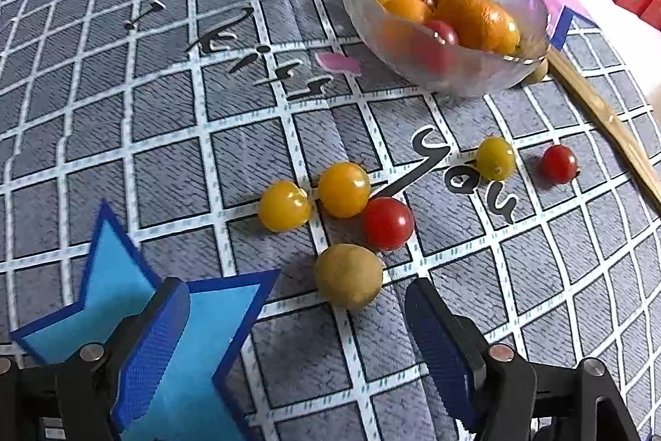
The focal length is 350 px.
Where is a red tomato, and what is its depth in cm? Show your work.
Pixel: (387, 223)
Endpoints: (387, 197), (387, 251)
Apparent span = 251 - 197 = 54 px
Physical span: about 2.1 cm
Depth = focal length * physical span / apparent span = 350 * 2.1 / 54 = 13.6 cm
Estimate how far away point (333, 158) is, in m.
0.156
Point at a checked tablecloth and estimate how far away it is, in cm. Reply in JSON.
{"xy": [237, 120], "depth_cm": 16.1}
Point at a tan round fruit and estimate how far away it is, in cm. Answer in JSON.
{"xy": [348, 275], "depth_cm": 11.8}
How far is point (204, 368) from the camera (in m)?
0.122
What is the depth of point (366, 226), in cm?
13.5
